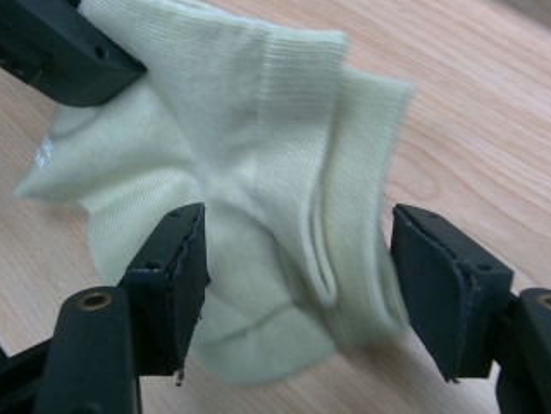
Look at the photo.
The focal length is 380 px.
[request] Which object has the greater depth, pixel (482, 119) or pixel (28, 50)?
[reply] pixel (482, 119)
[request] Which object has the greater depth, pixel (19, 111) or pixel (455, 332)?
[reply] pixel (19, 111)
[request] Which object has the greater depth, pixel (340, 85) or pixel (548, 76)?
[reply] pixel (548, 76)
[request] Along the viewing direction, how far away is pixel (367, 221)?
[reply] 8.0 cm
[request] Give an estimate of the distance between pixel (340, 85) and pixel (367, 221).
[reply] 3.0 cm
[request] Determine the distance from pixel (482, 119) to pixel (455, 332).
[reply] 9.5 cm
